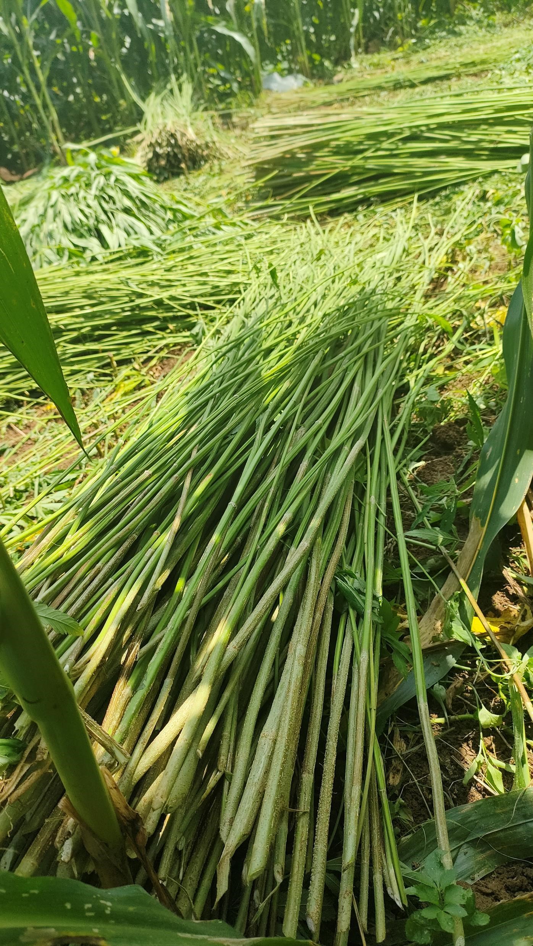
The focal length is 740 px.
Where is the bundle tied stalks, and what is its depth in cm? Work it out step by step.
Location: (174, 132)
Opposite edges: (170, 177), (183, 78)
Size in the image = √((183 - 170)² + (177 - 78)²) = 100 px
Physical size ≈ 66.0 cm
Distance from the camera = focal length · physical size / size in the image = 740 · 66.0 / 100 = 488.4 cm
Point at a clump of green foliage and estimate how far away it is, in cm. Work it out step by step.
Location: (94, 208)
Opposite edges: (17, 219), (178, 200)
Size in the image = √((178 - 17)² + (219 - 200)²) = 162 px
Physical size ≈ 77.3 cm
Distance from the camera = focal length · physical size / size in the image = 740 · 77.3 / 162 = 353.1 cm
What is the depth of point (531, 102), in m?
3.46
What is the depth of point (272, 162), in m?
3.86
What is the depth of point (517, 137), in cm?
336.5
